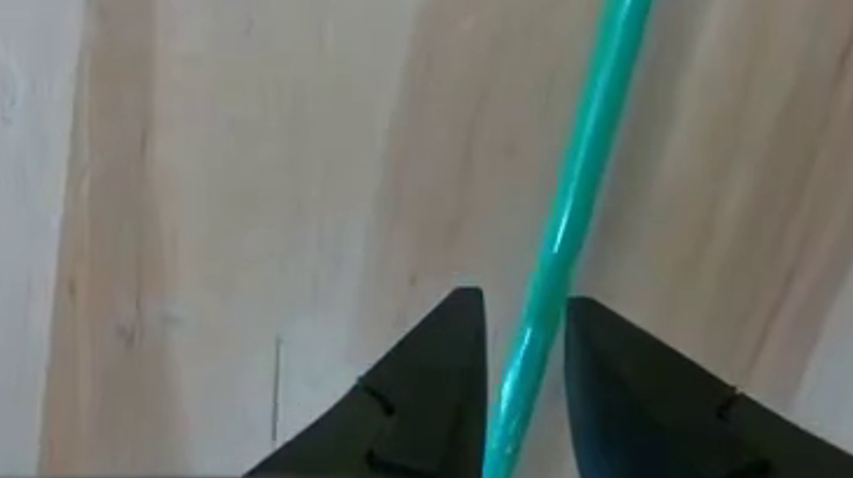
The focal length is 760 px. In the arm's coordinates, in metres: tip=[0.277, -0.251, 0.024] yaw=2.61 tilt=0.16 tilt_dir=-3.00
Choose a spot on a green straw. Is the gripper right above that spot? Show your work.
Green straw: at (598, 153)
Going straight down, the gripper lands at: (504, 291)
Offset right in the picture ~ 0.013 m
Offset up in the picture ~ 0.023 m
Picture right, in the arm's axes = (cos(yaw), sin(yaw)) = (cos(2.61), sin(2.61)) = (-0.862, 0.507)
Picture up, in the arm's axes = (-sin(yaw), cos(yaw)) = (-0.507, -0.862)
Move = offset right * picture right + offset up * picture up = 0.013 * (-0.862, 0.507) + 0.023 * (-0.507, -0.862) = (-0.023, -0.013) m
New position = tip + move = (0.277, -0.251) + (-0.023, -0.013) = (0.254, -0.264) m
Distance to move = sqrt((-0.023)**2 + (-0.013)**2) = 0.026 m
Lined up (within 0.02 m)? 0.026 >= 0.02, so no
